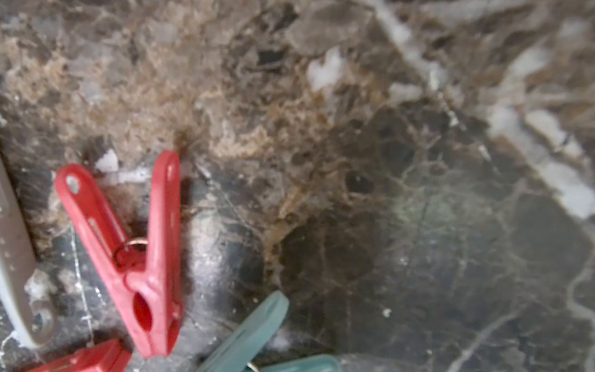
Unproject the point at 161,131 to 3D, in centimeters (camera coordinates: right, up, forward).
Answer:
(-3.6, 1.3, 9.1)

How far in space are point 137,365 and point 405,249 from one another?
9.3 centimetres

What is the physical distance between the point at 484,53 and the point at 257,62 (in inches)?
1.93

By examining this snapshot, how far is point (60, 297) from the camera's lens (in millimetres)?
107

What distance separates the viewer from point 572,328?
106 mm

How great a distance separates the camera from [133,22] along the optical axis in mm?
83

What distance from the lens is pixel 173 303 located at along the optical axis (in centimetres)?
9.8

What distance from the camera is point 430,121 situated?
9.0 cm

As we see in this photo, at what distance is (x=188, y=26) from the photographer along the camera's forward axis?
8.4 centimetres

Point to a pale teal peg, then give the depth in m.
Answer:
(234,359), 0.098 m

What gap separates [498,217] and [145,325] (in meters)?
0.10

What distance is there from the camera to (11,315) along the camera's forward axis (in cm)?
9.2

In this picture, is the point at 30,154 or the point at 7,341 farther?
the point at 7,341

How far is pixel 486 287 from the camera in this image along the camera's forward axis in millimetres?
103

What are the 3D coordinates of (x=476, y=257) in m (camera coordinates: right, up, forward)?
(0.045, -0.017, 0.100)

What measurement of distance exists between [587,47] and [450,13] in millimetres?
28
